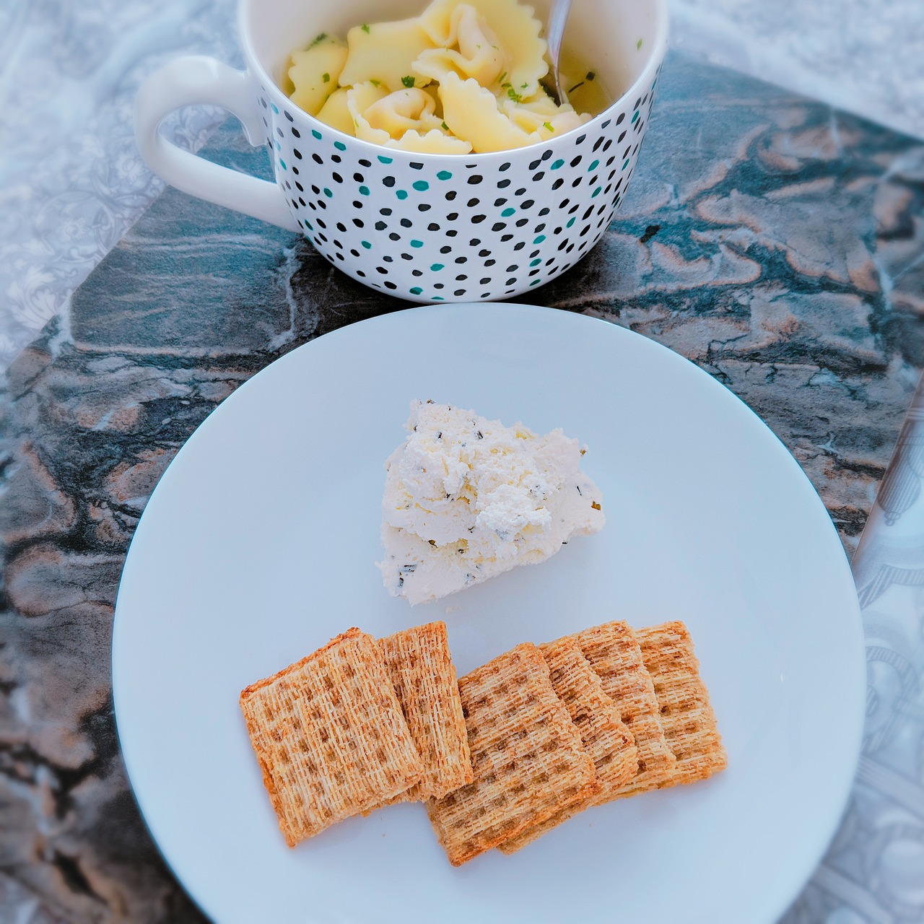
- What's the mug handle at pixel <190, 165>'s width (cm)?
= 3.2
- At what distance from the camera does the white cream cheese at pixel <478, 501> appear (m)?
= 0.335
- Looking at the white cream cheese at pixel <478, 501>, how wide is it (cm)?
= 5.4
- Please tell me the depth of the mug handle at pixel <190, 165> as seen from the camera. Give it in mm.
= 356
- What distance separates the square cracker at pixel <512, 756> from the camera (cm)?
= 32.5
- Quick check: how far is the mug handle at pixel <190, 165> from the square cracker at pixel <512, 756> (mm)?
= 177
